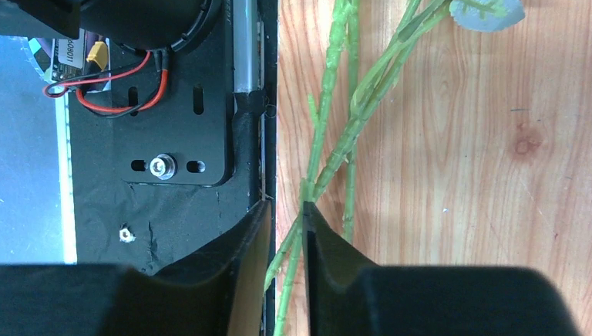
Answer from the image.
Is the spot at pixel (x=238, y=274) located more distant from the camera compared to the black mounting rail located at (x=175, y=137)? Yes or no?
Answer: No.
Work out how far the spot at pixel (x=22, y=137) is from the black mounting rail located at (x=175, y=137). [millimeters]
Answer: Approx. 118 millimeters.
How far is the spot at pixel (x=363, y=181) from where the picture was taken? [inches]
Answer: Approx. 6.4 inches.
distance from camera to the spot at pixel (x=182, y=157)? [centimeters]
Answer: Approx. 17.7 centimeters.
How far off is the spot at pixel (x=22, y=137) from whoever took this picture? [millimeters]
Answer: Approx. 214 millimeters.
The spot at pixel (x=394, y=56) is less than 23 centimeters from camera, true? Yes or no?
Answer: Yes.
